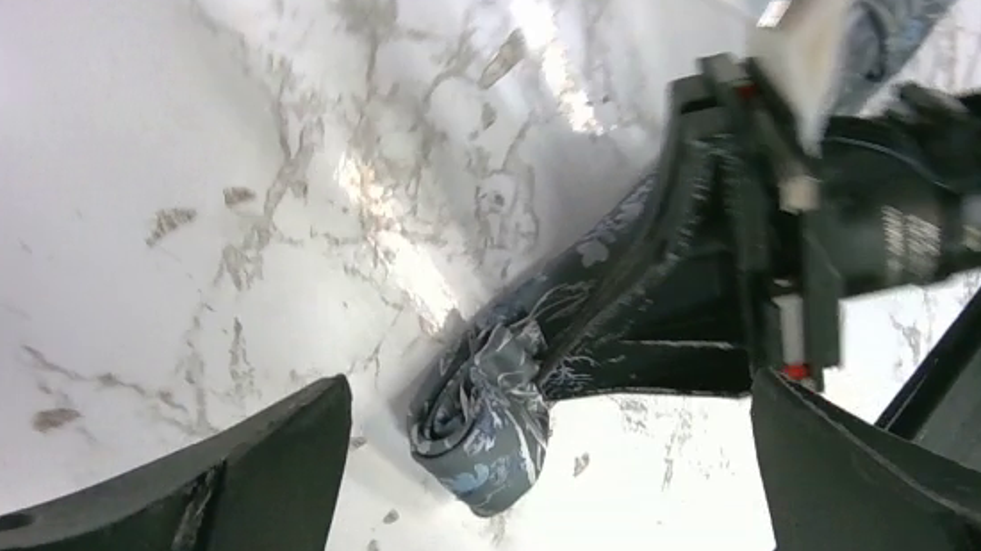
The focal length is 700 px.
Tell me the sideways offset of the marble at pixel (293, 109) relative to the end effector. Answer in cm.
left: 8.1 cm
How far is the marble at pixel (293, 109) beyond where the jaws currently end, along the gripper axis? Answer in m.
0.107 m
